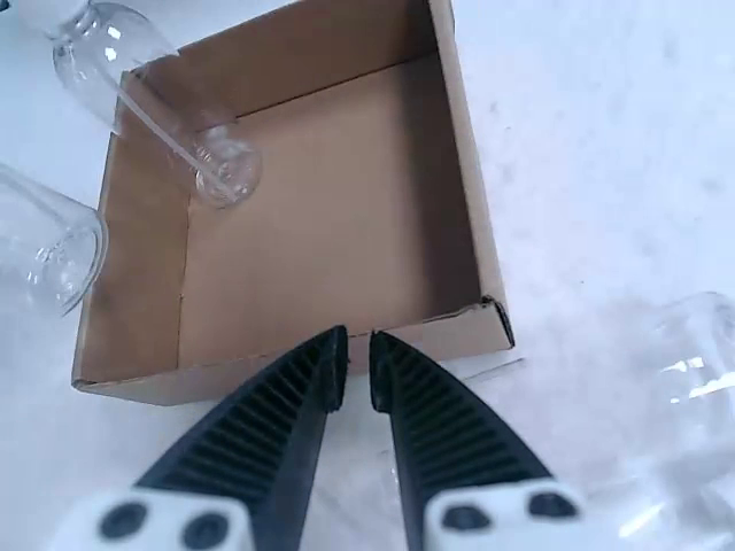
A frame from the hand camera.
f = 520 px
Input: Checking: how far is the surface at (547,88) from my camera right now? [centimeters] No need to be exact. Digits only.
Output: 24
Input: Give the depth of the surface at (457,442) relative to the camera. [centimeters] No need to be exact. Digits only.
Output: 10
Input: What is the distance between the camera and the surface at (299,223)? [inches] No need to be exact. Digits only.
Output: 10
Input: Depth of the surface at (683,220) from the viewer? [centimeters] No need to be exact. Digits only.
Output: 19
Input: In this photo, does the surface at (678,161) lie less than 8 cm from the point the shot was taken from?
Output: No.
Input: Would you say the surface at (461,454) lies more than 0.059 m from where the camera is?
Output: Yes.
